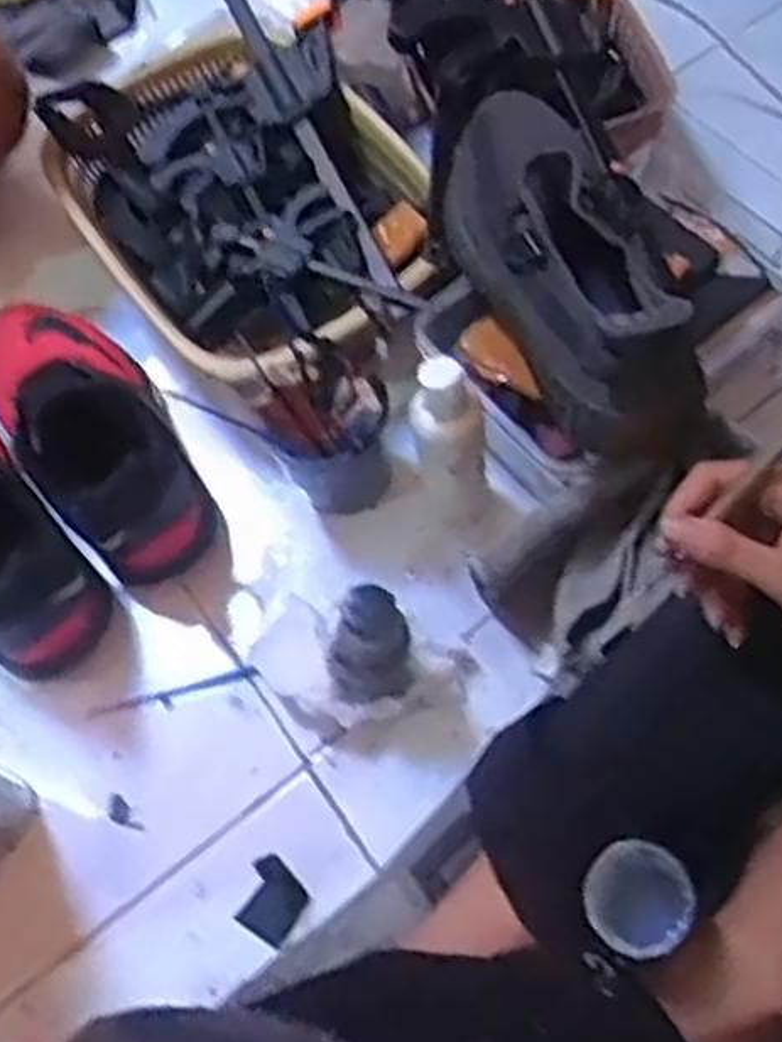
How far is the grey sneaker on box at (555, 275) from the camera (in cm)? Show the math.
Opposite edges: (469, 117), (678, 447)
Real size ≈ 25.6 cm
Apparent size = √((678 - 469)² + (447 - 117)²) = 391 px
Focal length ≈ 1060 px
Depth = focal length · real size / apparent size = 1060 · 25.6 / 391 = 69.4 cm
